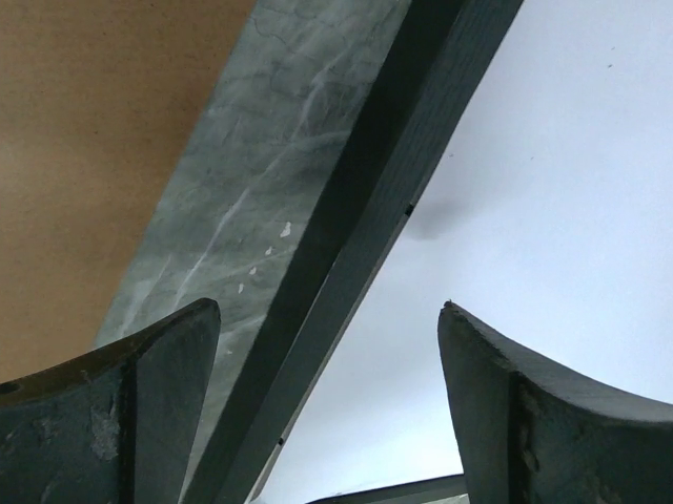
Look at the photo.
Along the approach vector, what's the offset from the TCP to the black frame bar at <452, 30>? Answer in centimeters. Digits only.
5.2

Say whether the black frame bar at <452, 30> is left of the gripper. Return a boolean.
false

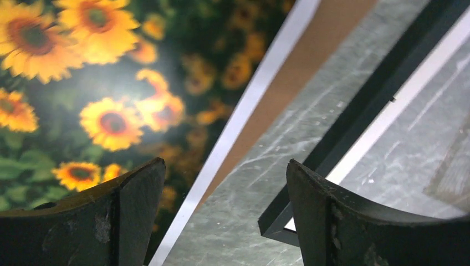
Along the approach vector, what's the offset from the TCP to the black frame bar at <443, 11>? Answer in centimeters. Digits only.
13.3

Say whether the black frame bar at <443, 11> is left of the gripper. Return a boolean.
false

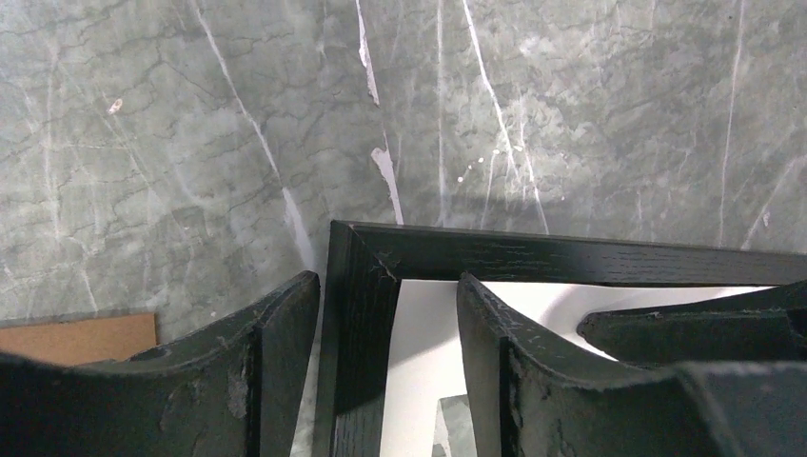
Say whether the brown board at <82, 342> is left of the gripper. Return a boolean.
true

